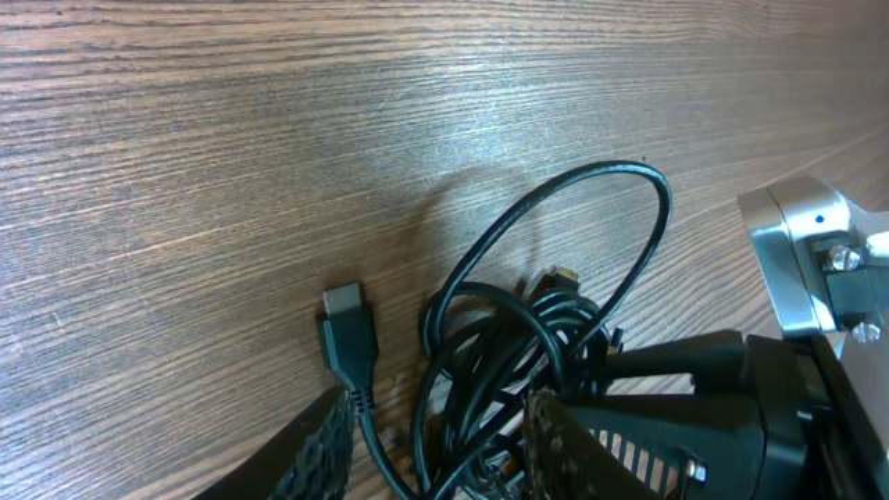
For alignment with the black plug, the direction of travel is left.
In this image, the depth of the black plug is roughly 7 inches.
